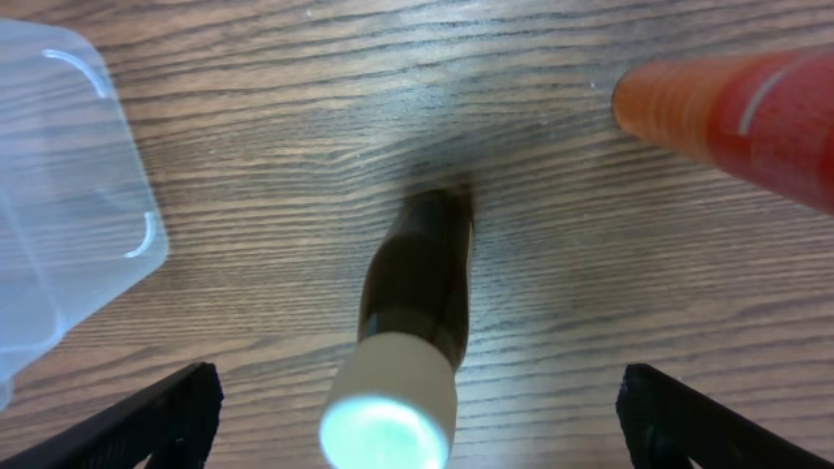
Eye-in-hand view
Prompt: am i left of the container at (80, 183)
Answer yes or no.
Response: no

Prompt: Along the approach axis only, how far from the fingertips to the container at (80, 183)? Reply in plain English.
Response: The gripper's remaining advance to be level with the container at (80, 183) is 124 millimeters.

